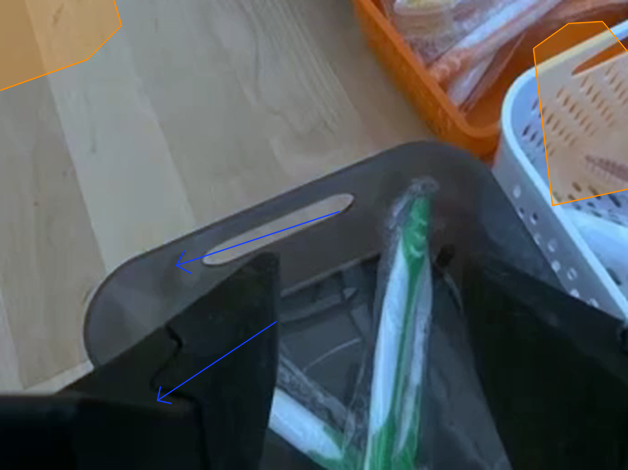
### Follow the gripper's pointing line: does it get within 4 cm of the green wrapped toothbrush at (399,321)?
no

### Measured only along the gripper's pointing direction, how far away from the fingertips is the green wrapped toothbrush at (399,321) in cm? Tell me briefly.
8.6 cm or so.

